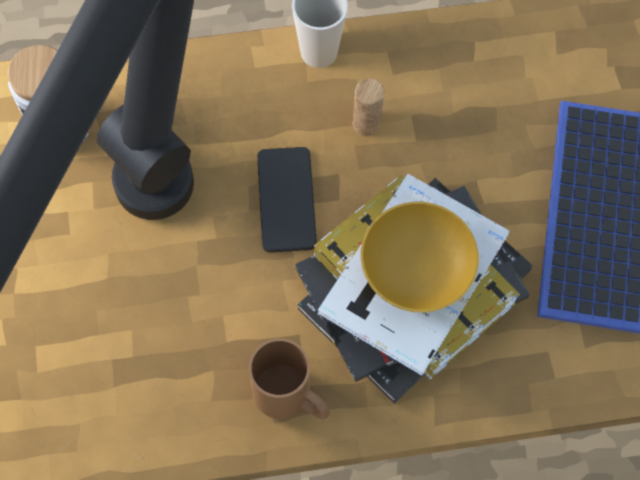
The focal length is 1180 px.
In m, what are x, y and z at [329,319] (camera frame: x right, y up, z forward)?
(0.011, -0.093, 1.388)

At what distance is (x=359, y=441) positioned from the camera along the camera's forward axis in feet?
4.597

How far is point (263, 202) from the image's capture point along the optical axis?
150.6 centimetres

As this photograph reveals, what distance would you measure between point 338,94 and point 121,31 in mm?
539

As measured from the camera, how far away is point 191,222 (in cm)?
150.4

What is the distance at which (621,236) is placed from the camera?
1.484 meters

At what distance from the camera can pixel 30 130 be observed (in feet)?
3.524

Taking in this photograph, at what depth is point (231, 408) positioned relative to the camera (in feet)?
4.641

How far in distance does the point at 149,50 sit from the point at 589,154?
1.992 feet

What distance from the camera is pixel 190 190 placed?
1.501m

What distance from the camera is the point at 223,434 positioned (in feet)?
4.603

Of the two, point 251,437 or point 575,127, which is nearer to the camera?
point 251,437

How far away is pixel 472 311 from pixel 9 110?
664mm

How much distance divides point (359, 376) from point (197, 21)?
140.3 cm

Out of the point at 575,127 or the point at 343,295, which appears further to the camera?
the point at 575,127

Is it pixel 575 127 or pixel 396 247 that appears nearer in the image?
pixel 396 247

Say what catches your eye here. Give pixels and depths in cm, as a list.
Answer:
- keyboard (594,220): 149.2 cm
- phone (286,199): 150.8 cm

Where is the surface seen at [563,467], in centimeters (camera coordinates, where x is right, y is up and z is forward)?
(46.3, -43.2, 224.7)
